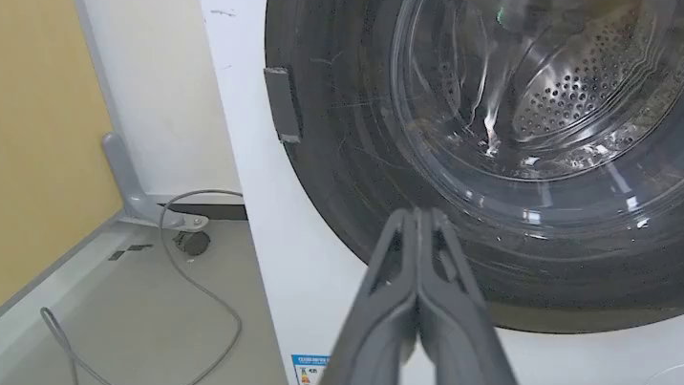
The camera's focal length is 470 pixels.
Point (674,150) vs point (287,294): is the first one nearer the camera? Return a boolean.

True

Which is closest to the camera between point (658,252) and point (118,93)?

Point (658,252).

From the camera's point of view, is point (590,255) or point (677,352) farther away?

Point (677,352).

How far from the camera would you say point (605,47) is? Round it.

About 39 cm.

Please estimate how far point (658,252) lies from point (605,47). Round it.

About 20 cm.

